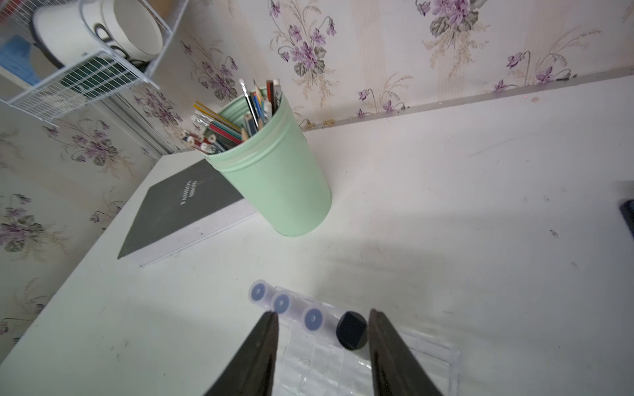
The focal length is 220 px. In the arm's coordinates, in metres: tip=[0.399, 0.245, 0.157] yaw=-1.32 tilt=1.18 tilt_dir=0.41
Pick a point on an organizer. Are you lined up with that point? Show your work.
Organizer: pixel (269, 167)
Spot straight below the gripper: (350, 343)
Offset right in the image ≈ -0.068 m
Offset up in the image ≈ 0.145 m
Image right, in the arm's axes = (cos(yaw), sin(yaw)) = (cos(-1.32), sin(-1.32)) = (0.248, -0.969)
Image up, in the arm's axes = (-sin(yaw), cos(yaw)) = (0.969, 0.248)
Move = offset right × image right + offset up × image up = -0.068 × (0.248, -0.969) + 0.145 × (0.969, 0.248) = (0.124, 0.102) m
Goal = tip + move = (0.399, 0.245) + (0.124, 0.102) = (0.523, 0.347) m
Distance to move = √(0.124² + 0.102²) = 0.161 m
Lined up (within 0.02 m)? 0.161 ≥ 0.02, so no
